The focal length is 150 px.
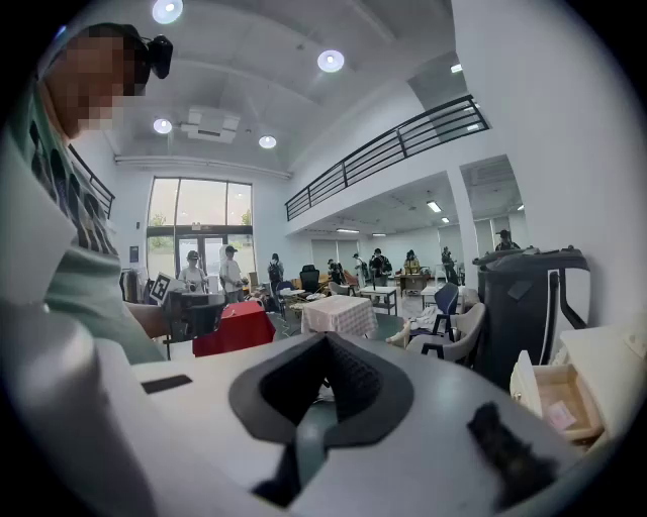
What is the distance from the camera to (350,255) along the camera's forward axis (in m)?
6.287

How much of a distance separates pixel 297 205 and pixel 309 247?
1793mm

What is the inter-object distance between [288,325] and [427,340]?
2.413m

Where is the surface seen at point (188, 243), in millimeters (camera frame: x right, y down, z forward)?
(-4387, -455, 3832)

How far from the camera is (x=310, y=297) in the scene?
286.9 centimetres

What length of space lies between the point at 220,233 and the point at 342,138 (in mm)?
4704

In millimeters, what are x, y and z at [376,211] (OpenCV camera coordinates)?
(1451, -1377, 4269)

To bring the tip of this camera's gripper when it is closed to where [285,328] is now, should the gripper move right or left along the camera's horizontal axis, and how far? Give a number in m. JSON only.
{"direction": "left", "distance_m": 0.766}

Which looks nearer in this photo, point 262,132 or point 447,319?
point 447,319

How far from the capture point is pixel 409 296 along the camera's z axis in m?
4.493

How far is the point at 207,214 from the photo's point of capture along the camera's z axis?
4188 mm

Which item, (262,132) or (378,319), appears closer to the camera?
(378,319)

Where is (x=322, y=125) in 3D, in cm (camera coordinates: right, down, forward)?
(-12.7, -391.3, 365.7)

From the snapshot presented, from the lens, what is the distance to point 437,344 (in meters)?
0.696

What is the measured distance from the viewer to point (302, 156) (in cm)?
466.2

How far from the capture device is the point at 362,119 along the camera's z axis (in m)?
2.929

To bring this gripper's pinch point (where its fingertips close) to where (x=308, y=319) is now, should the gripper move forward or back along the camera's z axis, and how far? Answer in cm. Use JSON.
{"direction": "forward", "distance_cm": 171.1}

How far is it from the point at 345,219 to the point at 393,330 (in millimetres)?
3775

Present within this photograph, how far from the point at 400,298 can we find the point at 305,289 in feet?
9.925

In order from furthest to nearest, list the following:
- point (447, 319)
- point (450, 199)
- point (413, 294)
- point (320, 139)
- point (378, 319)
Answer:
point (413, 294) → point (320, 139) → point (450, 199) → point (378, 319) → point (447, 319)

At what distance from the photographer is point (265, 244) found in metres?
5.132

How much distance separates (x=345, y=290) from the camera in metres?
2.982

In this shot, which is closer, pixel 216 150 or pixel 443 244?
pixel 216 150

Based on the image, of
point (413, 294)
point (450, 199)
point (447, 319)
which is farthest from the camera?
point (413, 294)

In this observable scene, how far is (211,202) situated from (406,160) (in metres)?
5.695

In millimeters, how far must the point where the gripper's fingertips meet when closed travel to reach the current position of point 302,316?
1912

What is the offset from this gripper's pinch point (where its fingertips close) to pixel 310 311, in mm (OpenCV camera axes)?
(-191, 593, 1671)
